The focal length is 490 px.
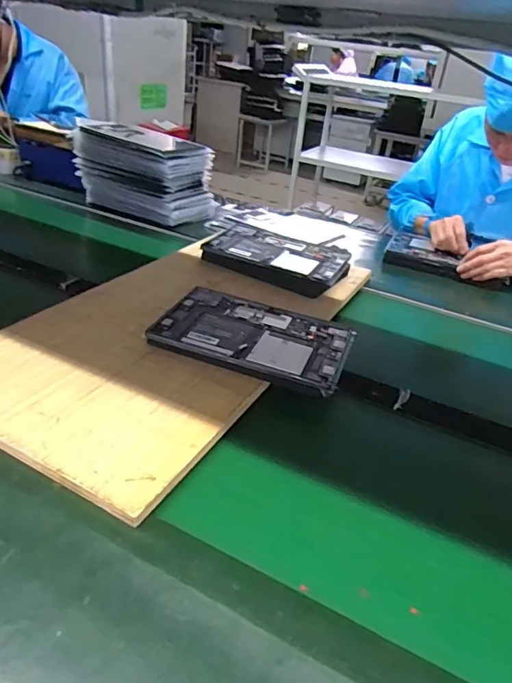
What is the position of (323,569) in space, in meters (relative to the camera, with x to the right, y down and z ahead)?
(0.060, 0.204, 0.437)

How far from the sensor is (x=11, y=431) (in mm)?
502

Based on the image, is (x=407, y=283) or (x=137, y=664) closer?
(x=137, y=664)

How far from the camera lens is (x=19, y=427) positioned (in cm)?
50.9

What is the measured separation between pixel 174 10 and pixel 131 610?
2.894 feet

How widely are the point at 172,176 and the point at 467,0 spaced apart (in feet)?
1.994

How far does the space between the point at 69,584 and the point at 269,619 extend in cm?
16.1

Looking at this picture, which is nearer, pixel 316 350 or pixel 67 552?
pixel 67 552

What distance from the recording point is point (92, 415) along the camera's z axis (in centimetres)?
53.5

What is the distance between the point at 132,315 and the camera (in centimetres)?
70.6

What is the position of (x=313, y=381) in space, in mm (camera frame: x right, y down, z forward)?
(71, 49, 601)

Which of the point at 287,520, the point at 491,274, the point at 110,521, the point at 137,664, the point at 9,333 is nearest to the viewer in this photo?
the point at 137,664

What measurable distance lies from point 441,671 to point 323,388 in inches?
11.99

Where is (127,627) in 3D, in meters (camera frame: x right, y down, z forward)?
(-0.095, 0.212, 0.362)

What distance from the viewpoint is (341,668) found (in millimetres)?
351

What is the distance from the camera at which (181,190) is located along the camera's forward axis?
1.093 meters

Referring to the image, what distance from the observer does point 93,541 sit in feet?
1.372

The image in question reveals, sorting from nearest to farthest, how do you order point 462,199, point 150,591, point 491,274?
point 150,591 < point 491,274 < point 462,199

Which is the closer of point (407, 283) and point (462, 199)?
point (407, 283)

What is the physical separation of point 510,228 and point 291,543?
3.248ft

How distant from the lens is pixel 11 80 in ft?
5.495

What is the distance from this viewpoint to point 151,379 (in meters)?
0.594

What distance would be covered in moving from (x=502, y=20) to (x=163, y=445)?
0.712 meters
